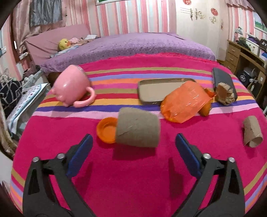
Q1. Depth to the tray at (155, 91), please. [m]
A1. Its depth is about 0.211 metres.

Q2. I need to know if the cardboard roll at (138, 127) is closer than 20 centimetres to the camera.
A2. yes

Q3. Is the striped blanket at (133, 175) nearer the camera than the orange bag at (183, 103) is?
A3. yes

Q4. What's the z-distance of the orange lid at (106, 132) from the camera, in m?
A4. Somewhere near 0.149 metres.

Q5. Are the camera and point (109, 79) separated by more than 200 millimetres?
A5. yes

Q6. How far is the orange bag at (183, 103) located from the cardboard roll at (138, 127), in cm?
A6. About 9.4 centimetres apart.

